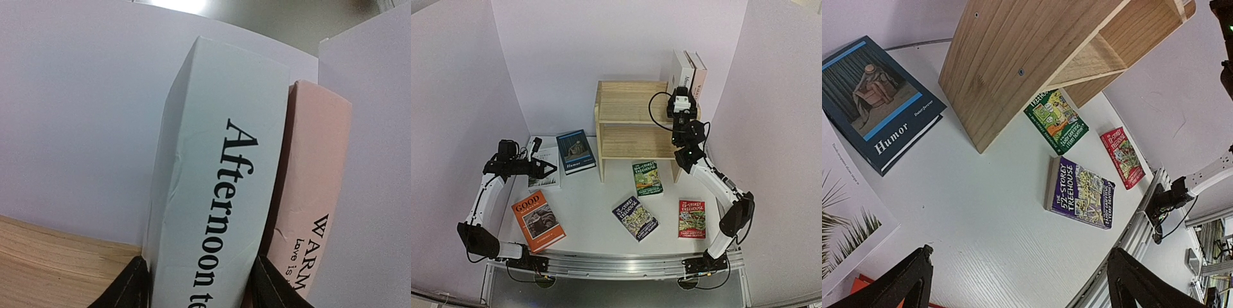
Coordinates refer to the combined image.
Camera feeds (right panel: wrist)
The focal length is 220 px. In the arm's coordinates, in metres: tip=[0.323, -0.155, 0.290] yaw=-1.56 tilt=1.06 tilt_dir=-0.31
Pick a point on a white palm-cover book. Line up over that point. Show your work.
White palm-cover book: at (848, 224)
Spot straight below the gripper: (935, 260)
Error right in the image ≈ -0.143 m
Error up in the image ≈ 0.024 m
Image right, in the arm's axes = (cos(yaw), sin(yaw)) = (cos(-1.56), sin(-1.56)) = (0.011, -1.000)
Image up, in the arm's axes = (-sin(yaw), cos(yaw)) = (1.000, 0.011)
Move = error right × image right + error up × image up = -0.143 × (0.011, -1.000) + 0.024 × (1.000, 0.011) = (0.022, 0.143) m
New position = tip + move = (0.323, -0.155) + (0.022, 0.143) = (0.345, -0.012) m
Length of the move = √(0.022² + 0.143²) = 0.145 m
Lined up already (within 0.02 m)? 0.145 ≥ 0.02, so no
